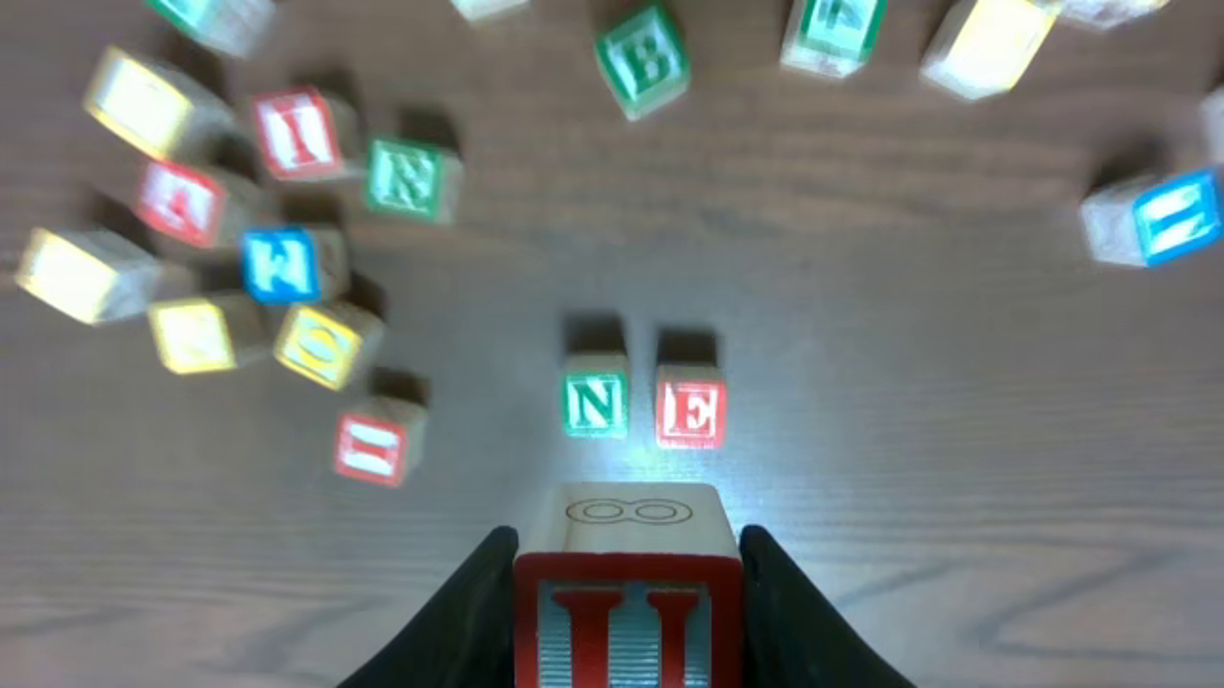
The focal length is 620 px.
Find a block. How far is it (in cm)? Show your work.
Position in the image: (626, 564)
Edge pixels: (515, 585), (741, 585)
Size in pixels = 741 − 515 = 226 px
Physical size ≈ 2.8 cm
Distance from the camera = focal length × physical size / size in pixels = 620 × 2.8 / 226 = 7.7 cm
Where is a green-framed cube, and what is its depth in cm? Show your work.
Position in the image: (414, 178)
Edge pixels: (369, 172), (457, 188)
Size in pixels = √((457 − 369)² + (188 − 172)²) = 89 px
Physical size ≈ 3.6 cm
Distance from the camera = focal length × physical size / size in pixels = 620 × 3.6 / 89 = 25.1 cm
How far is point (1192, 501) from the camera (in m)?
0.311
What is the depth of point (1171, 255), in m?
0.255
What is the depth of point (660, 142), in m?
0.279
